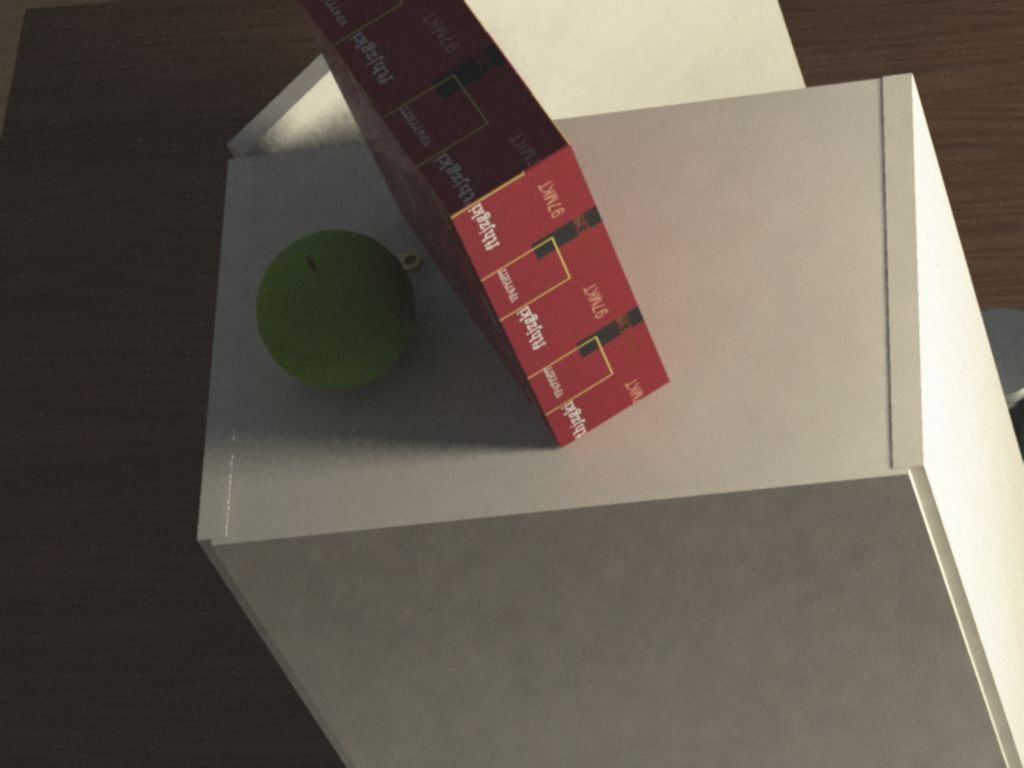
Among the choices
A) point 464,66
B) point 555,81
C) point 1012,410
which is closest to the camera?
point 464,66

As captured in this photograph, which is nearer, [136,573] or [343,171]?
[343,171]

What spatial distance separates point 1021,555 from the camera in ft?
7.12

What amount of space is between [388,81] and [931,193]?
13.31 inches

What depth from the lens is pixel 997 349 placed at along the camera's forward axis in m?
2.45

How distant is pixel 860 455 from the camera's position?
1.81m

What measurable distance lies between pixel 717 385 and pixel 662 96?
426mm

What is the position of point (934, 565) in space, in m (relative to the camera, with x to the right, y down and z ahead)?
(0.204, 0.088, 1.872)

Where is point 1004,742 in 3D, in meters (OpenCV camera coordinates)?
(0.259, 0.189, 2.040)

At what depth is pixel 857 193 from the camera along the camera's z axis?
1888 mm

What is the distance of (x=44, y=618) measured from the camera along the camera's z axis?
8.731ft

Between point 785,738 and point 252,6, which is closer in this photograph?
point 785,738

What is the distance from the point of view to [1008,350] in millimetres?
2448

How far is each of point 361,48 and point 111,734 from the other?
3.131 feet

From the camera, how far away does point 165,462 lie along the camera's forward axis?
8.871 ft

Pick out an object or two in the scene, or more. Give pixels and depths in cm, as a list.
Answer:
- box [493, 202]: 169.5 cm

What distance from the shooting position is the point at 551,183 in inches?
67.13

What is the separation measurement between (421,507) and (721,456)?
0.15 metres
